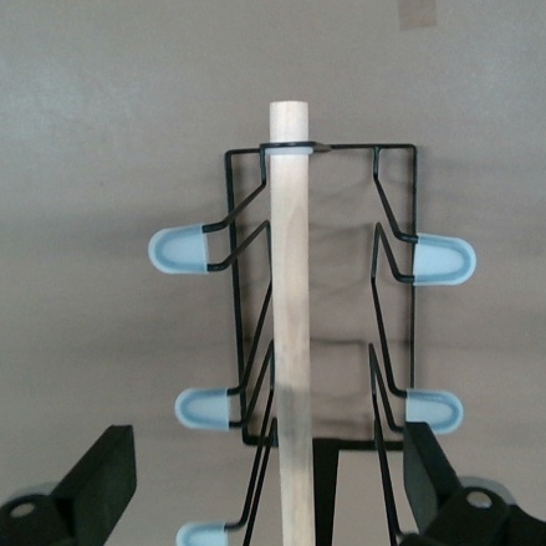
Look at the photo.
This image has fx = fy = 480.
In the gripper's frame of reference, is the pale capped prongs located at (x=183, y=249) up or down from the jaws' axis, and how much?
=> Up 0.061 metres.
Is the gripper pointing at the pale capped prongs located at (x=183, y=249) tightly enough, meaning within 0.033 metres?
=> No.
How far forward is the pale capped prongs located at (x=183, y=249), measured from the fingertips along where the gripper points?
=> 0.036 metres.
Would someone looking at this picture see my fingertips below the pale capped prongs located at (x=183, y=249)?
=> Yes.
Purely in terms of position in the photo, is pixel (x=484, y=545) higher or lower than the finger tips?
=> Lower.
